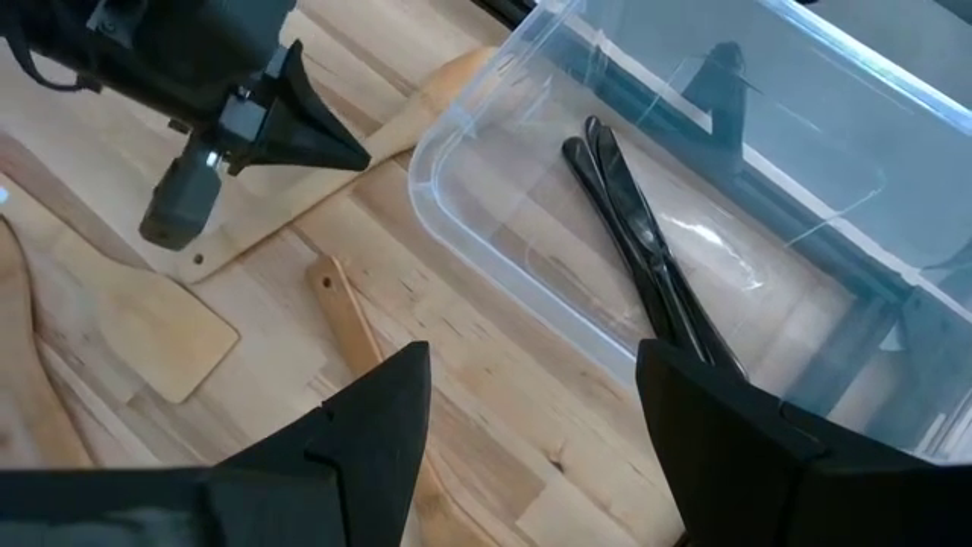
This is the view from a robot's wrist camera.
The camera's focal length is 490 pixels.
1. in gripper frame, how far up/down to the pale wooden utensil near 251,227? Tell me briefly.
Go 39 millimetres down.
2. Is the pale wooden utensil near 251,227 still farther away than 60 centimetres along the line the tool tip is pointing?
No
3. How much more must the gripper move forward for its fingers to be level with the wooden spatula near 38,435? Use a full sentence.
Only counting the approach direction, the wooden spatula near 38,435 is forward of the fingertip plane by 180 millimetres.
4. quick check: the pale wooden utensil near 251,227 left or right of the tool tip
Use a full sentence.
To center on the pale wooden utensil near 251,227, the arm must translate left.
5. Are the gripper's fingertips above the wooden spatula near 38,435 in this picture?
Yes.
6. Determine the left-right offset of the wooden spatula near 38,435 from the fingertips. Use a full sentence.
The off-center distance of the wooden spatula near 38,435 from the gripper centerline is 328 millimetres to the left.
